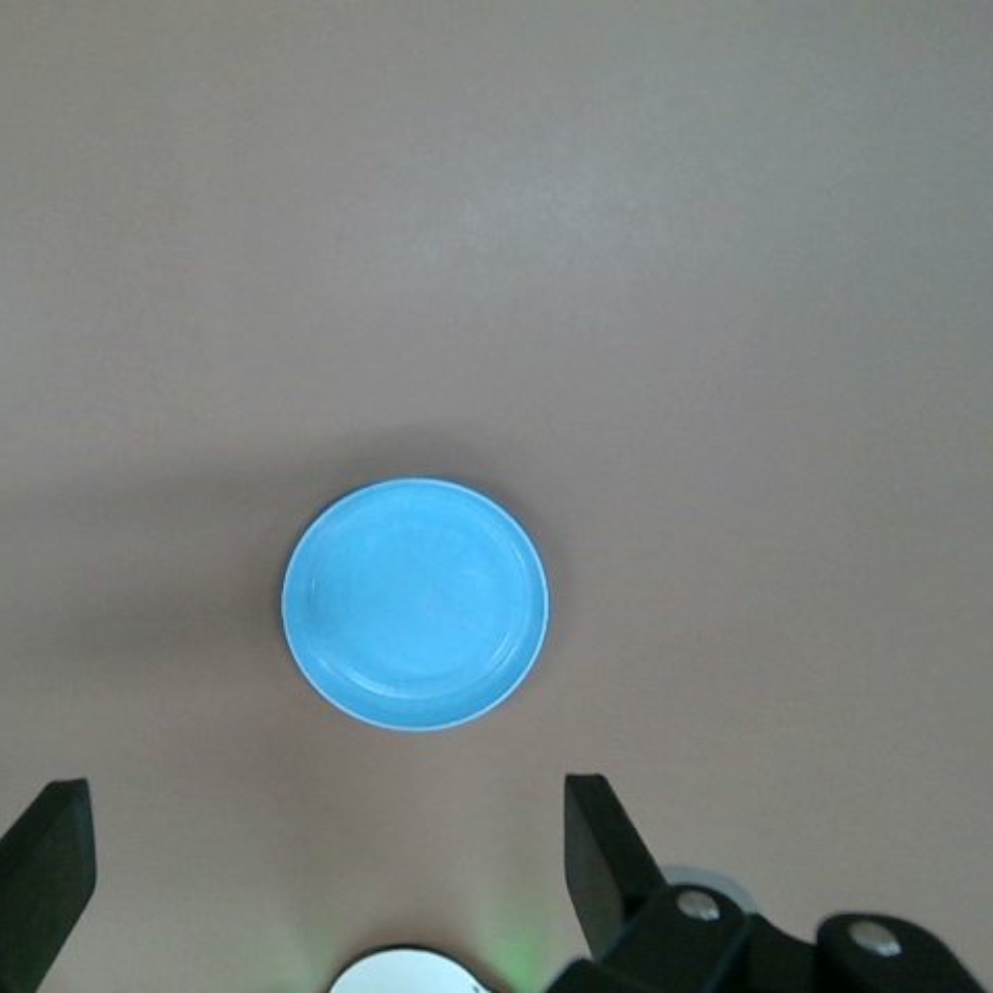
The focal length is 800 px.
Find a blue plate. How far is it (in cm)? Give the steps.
Location: (412, 603)
Edge pixels: (282, 605), (549, 605)
Apparent size = 549 - 282 = 267 px
Real size ≈ 19.9 cm
Distance from the camera = focal length * real size / apparent size = 800 * 19.9 / 267 = 59.6 cm
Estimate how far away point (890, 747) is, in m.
0.63
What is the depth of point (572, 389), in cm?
58.2
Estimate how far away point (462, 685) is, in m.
0.62
